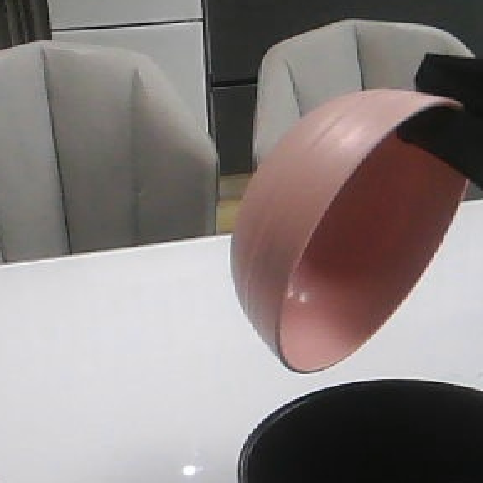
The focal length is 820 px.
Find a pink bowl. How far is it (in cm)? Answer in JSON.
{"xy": [339, 230], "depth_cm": 41.2}
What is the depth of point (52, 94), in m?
1.36
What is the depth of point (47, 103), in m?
1.36
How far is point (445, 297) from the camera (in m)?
0.78
